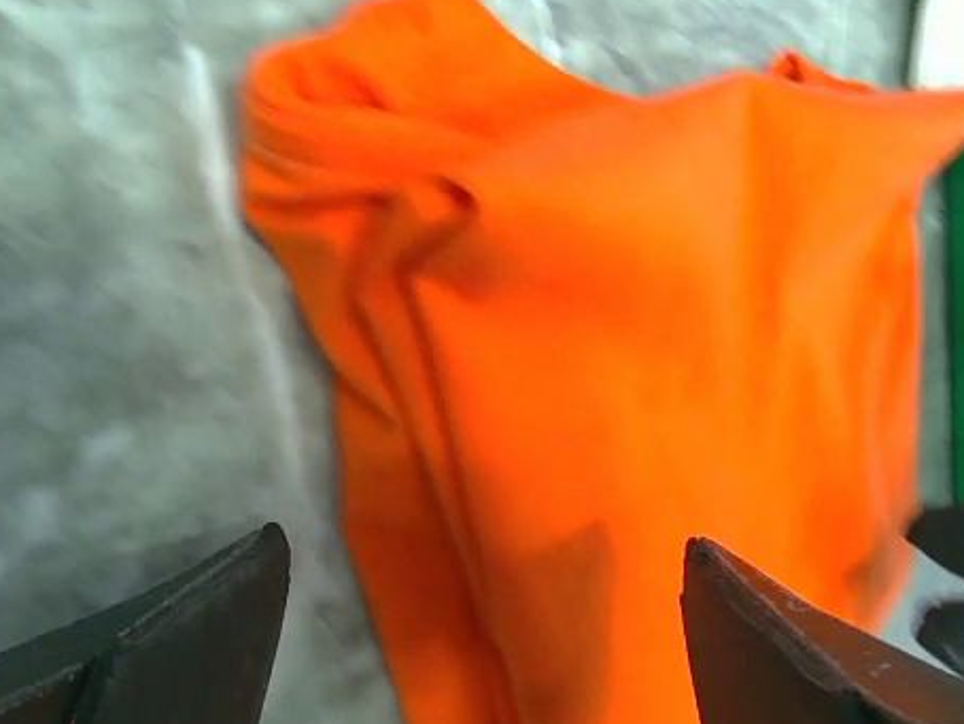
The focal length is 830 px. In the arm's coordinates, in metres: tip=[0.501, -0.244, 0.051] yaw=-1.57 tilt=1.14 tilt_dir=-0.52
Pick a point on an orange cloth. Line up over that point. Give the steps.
Orange cloth: at (614, 321)
Going straight down, the gripper lands at: (478, 551)
Offset right in the picture ≈ 0.030 m
Offset up in the picture ≈ 0.045 m
Picture right, in the arm's axes = (cos(yaw), sin(yaw)) = (cos(-1.57), sin(-1.57)) = (0.001, -1.000)
Picture up, in the arm's axes = (-sin(yaw), cos(yaw)) = (1.000, 0.001)
Move = offset right · picture right + offset up · picture up = 0.030 · (0.001, -1.000) + 0.045 · (1.000, 0.001) = (0.045, -0.030) m
Goal = tip + move = (0.501, -0.244) + (0.045, -0.030) = (0.546, -0.274) m
Length of the move = √(0.045² + (-0.030)²) = 0.054 m
Already lined up (within 0.02 m)? 0.054 ≥ 0.02, so no
